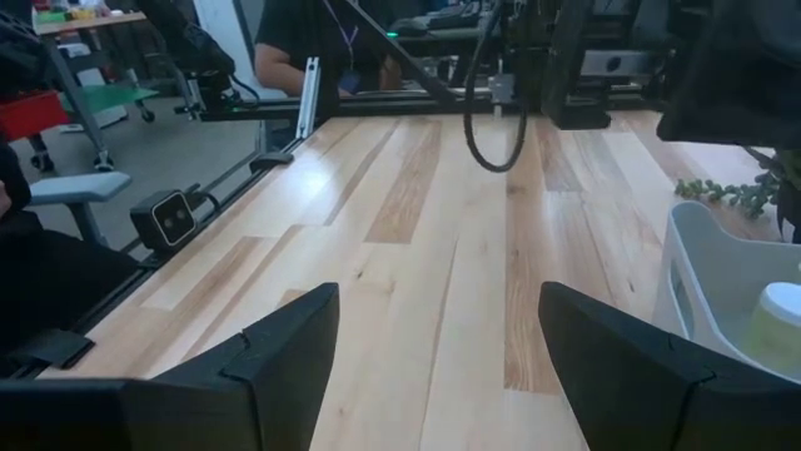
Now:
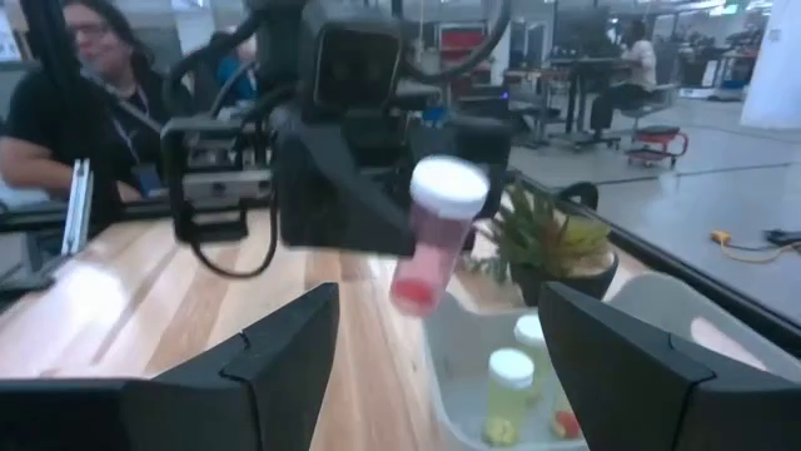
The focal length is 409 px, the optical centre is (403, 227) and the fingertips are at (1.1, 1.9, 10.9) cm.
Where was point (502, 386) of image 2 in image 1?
[781, 320]
